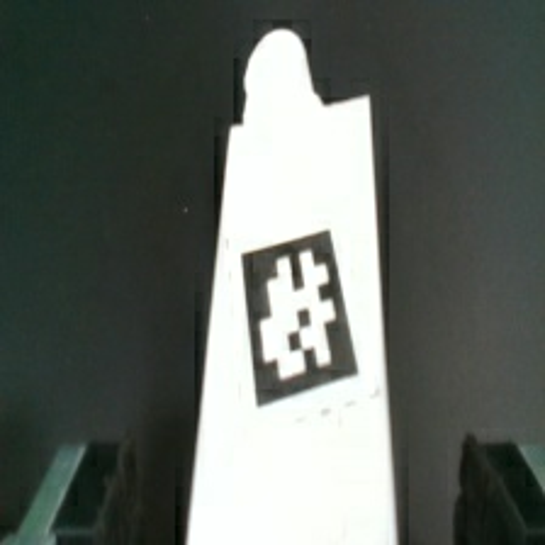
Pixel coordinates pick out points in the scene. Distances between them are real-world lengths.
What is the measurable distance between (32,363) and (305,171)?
0.082 m

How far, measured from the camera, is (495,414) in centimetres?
10.8

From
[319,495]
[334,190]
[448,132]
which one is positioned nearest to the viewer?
[319,495]

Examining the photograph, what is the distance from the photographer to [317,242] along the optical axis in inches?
3.22

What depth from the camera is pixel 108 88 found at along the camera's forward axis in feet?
0.474

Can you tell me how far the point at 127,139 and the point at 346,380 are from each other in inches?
3.93

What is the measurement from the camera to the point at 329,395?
0.230 ft

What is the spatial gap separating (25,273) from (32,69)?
0.055 meters

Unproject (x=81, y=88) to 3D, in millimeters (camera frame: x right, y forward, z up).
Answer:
(-73, 144, 38)

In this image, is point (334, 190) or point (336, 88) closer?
point (334, 190)

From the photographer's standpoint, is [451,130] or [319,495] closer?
[319,495]

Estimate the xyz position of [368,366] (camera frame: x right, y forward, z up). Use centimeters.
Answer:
(1.7, 7.2, -1.0)

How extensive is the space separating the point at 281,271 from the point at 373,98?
0.086 meters

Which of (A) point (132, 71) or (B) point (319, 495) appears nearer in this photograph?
(B) point (319, 495)

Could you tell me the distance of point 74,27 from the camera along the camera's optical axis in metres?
0.155

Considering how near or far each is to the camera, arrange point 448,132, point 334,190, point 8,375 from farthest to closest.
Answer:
point 448,132 > point 8,375 > point 334,190

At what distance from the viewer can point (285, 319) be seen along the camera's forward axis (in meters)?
0.075

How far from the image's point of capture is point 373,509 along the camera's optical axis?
0.208 ft

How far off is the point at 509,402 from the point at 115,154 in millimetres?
132

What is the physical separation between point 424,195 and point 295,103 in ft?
0.174

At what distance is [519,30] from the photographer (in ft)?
0.537

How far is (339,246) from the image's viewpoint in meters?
0.081

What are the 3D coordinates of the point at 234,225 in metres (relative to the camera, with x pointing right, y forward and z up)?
(-0.009, 0.083, 0.005)
